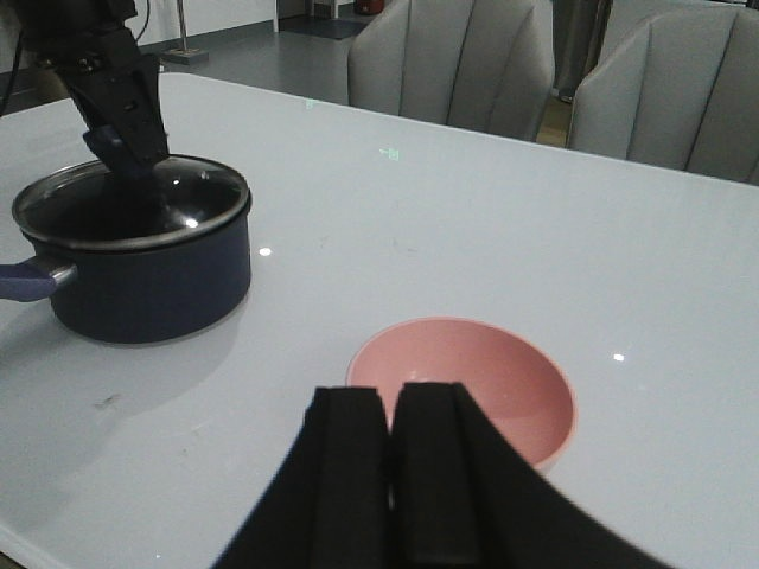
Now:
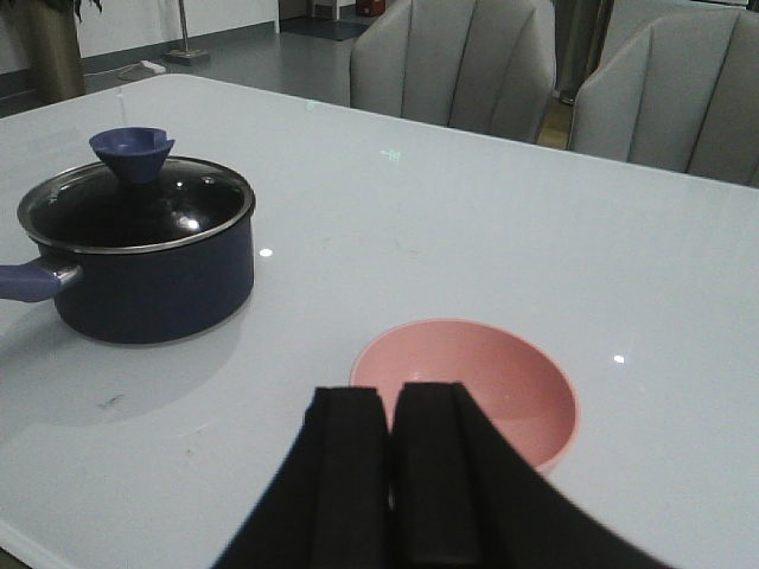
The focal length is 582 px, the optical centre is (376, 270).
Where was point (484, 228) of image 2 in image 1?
[482, 226]
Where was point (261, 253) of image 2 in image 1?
[260, 252]
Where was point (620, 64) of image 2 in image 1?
[619, 62]
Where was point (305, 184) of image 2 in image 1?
[303, 182]
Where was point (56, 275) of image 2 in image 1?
[51, 274]
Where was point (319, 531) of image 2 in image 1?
on the gripper
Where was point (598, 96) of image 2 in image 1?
[597, 94]
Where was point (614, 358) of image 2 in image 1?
[614, 357]
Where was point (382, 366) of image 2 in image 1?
[380, 366]
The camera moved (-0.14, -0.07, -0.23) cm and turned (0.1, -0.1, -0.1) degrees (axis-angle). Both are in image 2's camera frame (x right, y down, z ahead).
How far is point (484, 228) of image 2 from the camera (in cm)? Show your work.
Same point in image 1: (482, 226)
Lens distortion: small
With the camera's turn undone = (482, 226) rotated by (-0.1, 0.1, 0.1) degrees = (483, 227)
Parallax in x = 483 − 484 = -1 px, too small to triangulate
Depth ≈ 65.4 cm
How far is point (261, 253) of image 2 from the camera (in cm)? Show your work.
Same point in image 1: (260, 252)
Lens distortion: small
With the camera's turn undone = (260, 252) rotated by (-0.1, 0.1, 0.1) degrees = (261, 253)
Parallax in x = 261 − 261 = 0 px, too small to triangulate
Depth ≈ 58.2 cm
